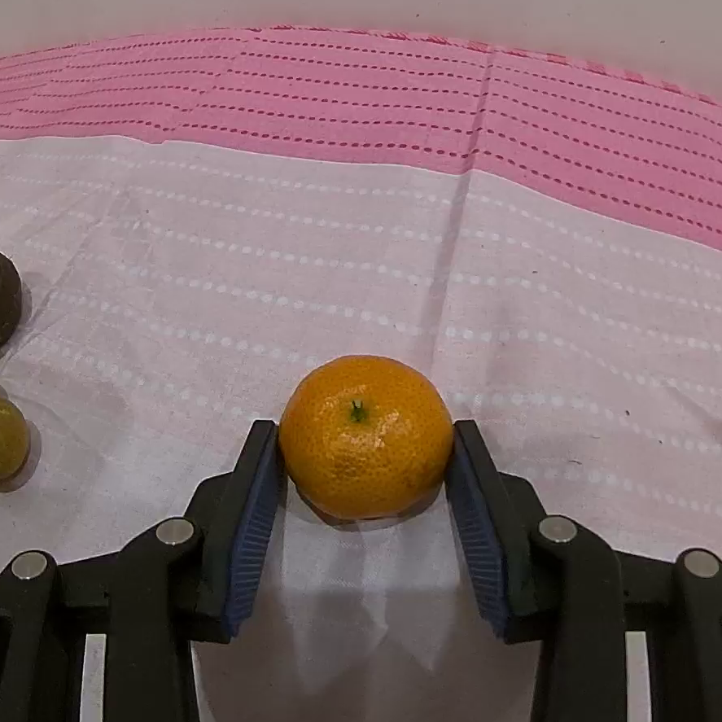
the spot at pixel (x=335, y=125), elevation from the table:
0.000 m
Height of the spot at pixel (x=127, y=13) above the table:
0.023 m
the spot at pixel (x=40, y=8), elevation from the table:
0.044 m
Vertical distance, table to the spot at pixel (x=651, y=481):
0.000 m
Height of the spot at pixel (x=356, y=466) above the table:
0.024 m
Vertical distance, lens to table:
0.121 m
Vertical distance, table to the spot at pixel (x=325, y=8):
0.018 m
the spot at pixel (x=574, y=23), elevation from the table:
0.028 m
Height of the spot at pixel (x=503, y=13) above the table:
0.026 m
